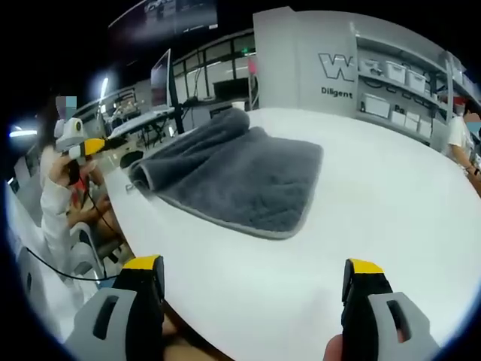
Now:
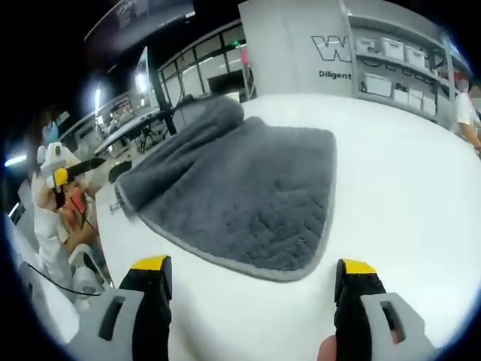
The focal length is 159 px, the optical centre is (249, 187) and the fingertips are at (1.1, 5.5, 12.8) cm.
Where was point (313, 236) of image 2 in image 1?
[296, 213]
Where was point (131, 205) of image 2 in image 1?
[152, 185]
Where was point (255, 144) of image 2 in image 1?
[258, 149]
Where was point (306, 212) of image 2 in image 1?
[292, 199]
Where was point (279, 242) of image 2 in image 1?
[273, 214]
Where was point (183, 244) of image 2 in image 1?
[200, 214]
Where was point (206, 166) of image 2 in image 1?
[217, 162]
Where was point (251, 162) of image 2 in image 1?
[253, 162]
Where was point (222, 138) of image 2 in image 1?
[230, 141]
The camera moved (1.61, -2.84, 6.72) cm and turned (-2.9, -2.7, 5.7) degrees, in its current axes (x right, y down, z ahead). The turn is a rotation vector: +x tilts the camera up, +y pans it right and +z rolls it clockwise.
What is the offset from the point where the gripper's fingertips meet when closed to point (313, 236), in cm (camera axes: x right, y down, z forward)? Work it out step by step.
Match in image 1: (296, 213)
Lens distortion: too large to triangulate
Depth by eye ≈ 13.4 cm
Right of the camera ≈ 5.9 cm
Down from the camera ≈ 4.5 cm
Offset = (right, down, depth) - fingertips = (5.9, 4.5, 13.4) - (1.1, 5.5, 12.8) = (4.8, -1.0, 0.6) cm
Is that point where the fingertips would close? maybe
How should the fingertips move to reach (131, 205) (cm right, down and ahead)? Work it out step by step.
Match in image 1: (152, 185)
Lens distortion: too large to triangulate
Depth by eye ≈ 19.1 cm
Right of the camera ≈ -17.9 cm
Down from the camera ≈ 2.7 cm
Offset = (right, down, depth) - fingertips = (-17.9, 2.7, 19.1) - (1.1, 5.5, 12.8) = (-19.0, -2.8, 6.3) cm
Is that point where the fingertips would close? no
